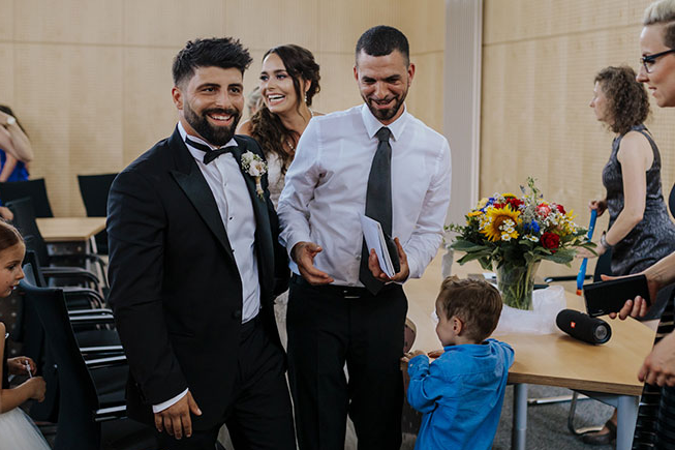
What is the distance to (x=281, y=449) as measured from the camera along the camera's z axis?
2.59 meters

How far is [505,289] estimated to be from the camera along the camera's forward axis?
3331 mm

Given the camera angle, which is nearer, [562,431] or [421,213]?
[421,213]

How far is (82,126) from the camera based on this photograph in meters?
8.82

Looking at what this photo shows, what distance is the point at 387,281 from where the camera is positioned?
272cm

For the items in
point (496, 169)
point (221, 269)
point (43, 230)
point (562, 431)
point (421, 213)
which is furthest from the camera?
point (496, 169)

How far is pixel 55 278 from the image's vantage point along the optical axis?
5.77 metres

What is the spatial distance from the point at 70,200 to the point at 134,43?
170 centimetres

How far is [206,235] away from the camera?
2406 millimetres

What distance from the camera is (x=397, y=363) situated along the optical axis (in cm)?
283

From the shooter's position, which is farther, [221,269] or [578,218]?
[578,218]

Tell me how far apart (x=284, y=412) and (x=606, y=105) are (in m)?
2.59

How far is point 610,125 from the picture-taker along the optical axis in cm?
440

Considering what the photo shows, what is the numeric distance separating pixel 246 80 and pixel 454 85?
2.23 meters

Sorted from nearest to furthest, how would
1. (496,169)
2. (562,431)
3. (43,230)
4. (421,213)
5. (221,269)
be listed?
1. (221,269)
2. (421,213)
3. (562,431)
4. (43,230)
5. (496,169)

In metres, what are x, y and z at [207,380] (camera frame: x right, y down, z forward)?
(-0.36, 0.43, 2.45)

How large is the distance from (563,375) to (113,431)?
60.7 inches

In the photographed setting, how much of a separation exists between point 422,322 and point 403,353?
51 cm

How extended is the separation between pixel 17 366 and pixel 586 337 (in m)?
2.03

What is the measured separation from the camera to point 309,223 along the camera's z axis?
2.96 meters

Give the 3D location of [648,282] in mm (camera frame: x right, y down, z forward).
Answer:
(869, 162, 2410)

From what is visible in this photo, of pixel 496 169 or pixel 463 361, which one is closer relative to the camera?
pixel 463 361

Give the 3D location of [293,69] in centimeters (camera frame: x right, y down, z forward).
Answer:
(-18, -64, 363)
